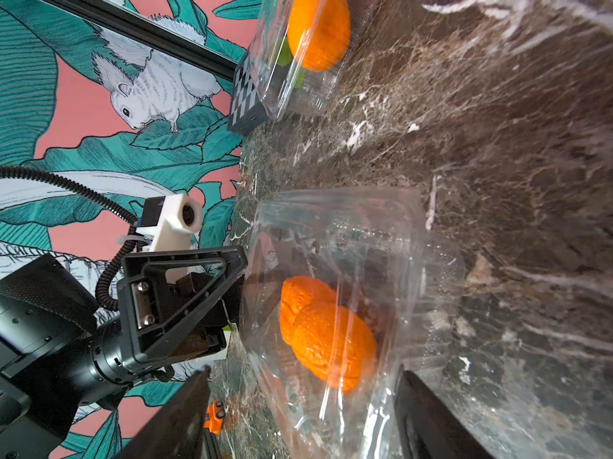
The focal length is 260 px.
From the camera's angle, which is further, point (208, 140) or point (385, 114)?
point (208, 140)

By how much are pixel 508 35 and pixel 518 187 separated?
79mm

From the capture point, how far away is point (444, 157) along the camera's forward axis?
0.539ft

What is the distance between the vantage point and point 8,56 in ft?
1.419

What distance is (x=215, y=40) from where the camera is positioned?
1.770 feet

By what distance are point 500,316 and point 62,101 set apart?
69.4 cm

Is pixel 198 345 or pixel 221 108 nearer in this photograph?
pixel 198 345

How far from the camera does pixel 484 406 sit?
0.128 m

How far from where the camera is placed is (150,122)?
54.0cm

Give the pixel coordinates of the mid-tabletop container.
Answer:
[405, 238]

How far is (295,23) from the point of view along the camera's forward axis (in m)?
0.231

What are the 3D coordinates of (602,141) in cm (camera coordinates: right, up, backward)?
(11.9, 3.3, -10.8)

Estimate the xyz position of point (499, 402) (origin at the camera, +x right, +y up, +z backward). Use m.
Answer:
(0.091, -0.076, -0.123)

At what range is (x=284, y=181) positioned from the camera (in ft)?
1.186

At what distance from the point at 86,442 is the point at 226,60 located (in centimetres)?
80.3

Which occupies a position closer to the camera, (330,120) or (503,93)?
(503,93)

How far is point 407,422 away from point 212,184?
1.966 ft

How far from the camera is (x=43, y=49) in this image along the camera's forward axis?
45.5 centimetres
